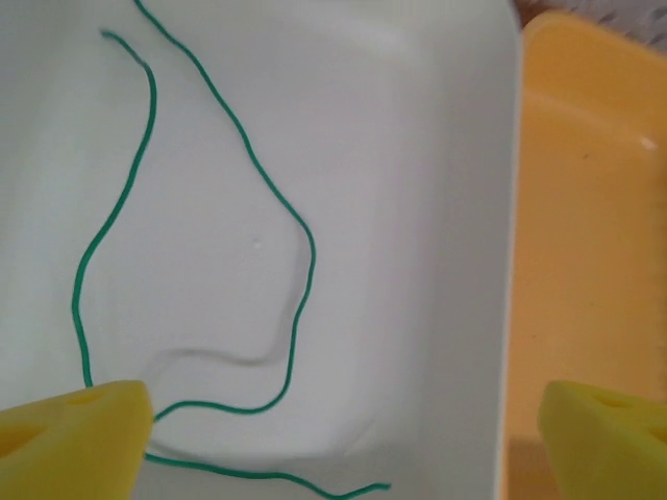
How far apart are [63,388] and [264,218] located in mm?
136

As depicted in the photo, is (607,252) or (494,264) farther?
(607,252)

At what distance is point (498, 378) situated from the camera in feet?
0.686

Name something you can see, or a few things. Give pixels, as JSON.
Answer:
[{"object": "green cable", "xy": [310, 276]}]

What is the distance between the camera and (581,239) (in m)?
0.337

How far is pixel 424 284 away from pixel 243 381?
13.0cm

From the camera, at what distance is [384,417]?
25.7 centimetres

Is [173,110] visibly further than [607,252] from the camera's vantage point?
No

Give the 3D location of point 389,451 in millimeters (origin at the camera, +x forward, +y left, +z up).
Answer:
(253, -32, -125)

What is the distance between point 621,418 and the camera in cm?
7.1

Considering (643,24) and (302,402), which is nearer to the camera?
(302,402)

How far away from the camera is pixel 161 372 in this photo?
21.9cm

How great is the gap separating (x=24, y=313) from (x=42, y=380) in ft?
0.114

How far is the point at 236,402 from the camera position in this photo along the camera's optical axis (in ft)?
0.753

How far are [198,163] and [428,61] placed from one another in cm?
17.3

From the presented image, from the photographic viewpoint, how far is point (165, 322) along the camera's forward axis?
0.730 ft

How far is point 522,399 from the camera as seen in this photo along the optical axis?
0.297 meters

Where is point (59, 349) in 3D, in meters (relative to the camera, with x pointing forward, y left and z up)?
(0.205, 0.141, -0.050)
